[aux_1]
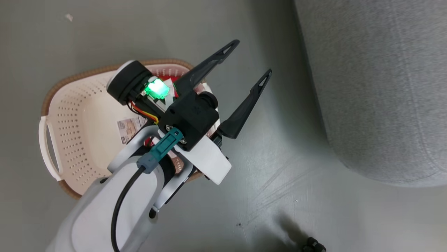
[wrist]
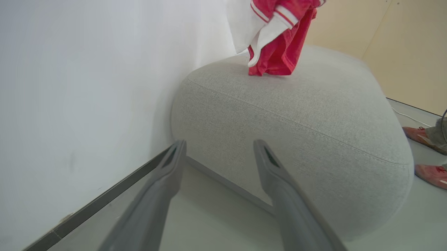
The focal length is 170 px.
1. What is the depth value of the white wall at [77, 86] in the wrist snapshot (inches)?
The white wall at [77, 86] in the wrist snapshot sits about 12.2 inches away.
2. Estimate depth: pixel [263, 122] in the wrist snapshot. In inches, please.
The camera is 14.2 inches from pixel [263, 122] in the wrist snapshot.
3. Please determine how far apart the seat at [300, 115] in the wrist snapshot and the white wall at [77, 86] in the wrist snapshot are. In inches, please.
It comes to 17.0 inches.
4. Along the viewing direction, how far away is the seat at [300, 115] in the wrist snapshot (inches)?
13.4 inches.
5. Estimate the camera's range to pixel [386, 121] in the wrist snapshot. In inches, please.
It's about 13.4 inches away.
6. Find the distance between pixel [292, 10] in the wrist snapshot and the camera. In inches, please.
I'd say 13.3 inches.
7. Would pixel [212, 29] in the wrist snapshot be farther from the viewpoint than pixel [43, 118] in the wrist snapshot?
Yes.
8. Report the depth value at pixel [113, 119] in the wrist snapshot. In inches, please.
Its depth is about 15.9 inches.
